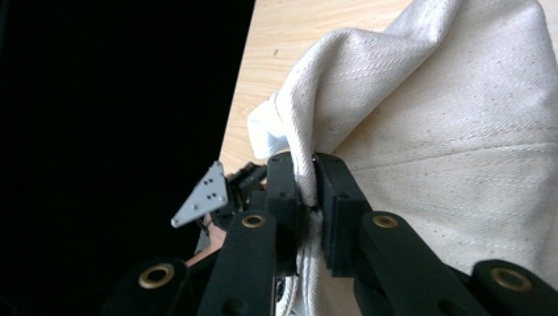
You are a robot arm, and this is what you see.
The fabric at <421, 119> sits 16.2 cm from the camera.
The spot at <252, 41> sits 62.6 cm from the camera.
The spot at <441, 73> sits 15.7 cm from the camera.
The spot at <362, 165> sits 17.2 cm from the camera.
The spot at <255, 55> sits 61.1 cm from the camera.
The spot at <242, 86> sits 63.2 cm from the camera.
